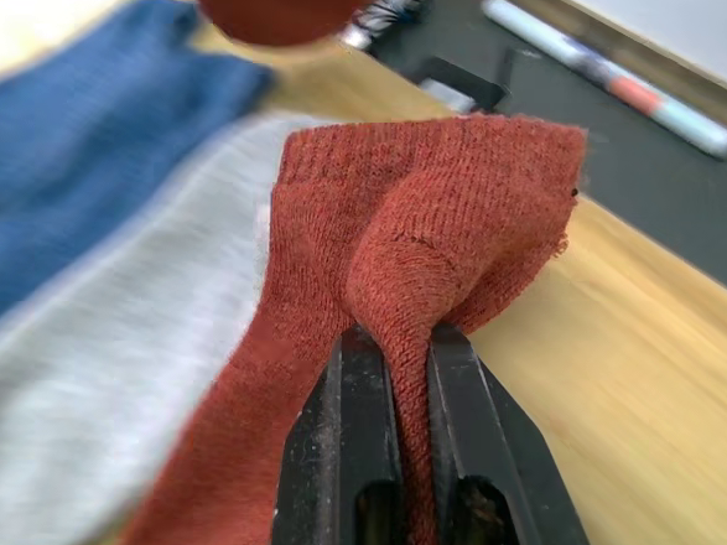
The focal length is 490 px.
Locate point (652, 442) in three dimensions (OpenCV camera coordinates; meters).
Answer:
(0.079, 0.046, 0.132)

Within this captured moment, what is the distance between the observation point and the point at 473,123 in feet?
0.365

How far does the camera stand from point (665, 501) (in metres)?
0.125

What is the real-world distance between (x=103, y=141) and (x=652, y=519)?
0.234 metres

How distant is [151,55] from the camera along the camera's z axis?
230mm

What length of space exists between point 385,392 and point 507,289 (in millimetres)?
52

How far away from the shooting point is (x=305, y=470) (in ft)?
0.201

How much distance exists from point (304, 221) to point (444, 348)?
51mm

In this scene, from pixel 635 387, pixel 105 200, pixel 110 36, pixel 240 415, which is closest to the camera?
pixel 240 415

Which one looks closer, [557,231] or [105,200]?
[557,231]

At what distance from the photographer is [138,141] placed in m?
0.203

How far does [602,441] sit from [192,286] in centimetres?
12.7

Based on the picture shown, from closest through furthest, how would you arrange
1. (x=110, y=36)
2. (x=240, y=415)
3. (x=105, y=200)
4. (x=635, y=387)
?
(x=240, y=415)
(x=635, y=387)
(x=105, y=200)
(x=110, y=36)

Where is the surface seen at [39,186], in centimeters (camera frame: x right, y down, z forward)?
(-13.1, -3.5, 19.1)

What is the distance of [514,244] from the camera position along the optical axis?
10.3cm

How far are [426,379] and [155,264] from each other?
10.8 cm

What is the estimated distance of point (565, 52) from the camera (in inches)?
39.00

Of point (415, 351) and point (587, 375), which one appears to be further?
point (587, 375)

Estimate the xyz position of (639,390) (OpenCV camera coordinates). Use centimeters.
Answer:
(7.9, 3.4, 13.9)

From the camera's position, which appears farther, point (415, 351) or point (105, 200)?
point (105, 200)

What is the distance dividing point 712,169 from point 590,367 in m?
0.983

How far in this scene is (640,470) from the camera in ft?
0.422

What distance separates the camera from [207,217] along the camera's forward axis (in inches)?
6.33
